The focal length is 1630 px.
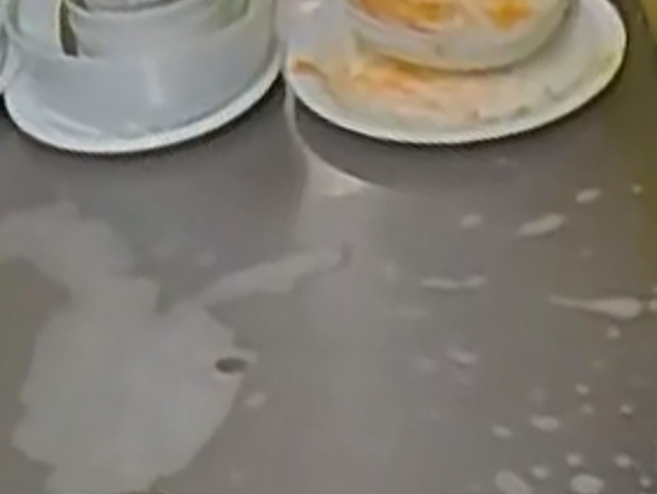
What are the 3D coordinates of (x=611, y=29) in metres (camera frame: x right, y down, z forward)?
(0.203, -0.156, 1.155)

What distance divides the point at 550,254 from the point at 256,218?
205 mm

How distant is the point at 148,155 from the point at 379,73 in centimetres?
17.0

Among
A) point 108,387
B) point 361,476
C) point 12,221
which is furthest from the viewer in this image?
point 12,221

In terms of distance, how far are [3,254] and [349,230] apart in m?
0.220

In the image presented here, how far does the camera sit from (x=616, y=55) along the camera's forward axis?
1128mm

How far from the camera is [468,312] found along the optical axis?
3.095ft

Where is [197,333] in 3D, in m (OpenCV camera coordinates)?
(-0.075, 0.050, 0.955)

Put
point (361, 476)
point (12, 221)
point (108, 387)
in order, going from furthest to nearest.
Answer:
point (12, 221)
point (108, 387)
point (361, 476)

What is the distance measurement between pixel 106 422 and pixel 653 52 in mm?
491

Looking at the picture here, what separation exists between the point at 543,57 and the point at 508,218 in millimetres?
154

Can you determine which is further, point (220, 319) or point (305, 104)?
point (305, 104)

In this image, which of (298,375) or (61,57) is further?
(61,57)

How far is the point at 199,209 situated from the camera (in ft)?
3.560

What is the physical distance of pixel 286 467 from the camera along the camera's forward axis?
85.4cm

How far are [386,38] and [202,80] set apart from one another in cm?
13.3

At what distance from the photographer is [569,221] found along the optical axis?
39.23 inches

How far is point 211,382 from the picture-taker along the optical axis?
36.14 inches

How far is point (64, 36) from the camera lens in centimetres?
110.8

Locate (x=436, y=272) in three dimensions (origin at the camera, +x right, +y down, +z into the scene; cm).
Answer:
(6.5, 1.5, 98.3)

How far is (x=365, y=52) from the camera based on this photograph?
1.135 metres

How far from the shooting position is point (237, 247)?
3.408 ft
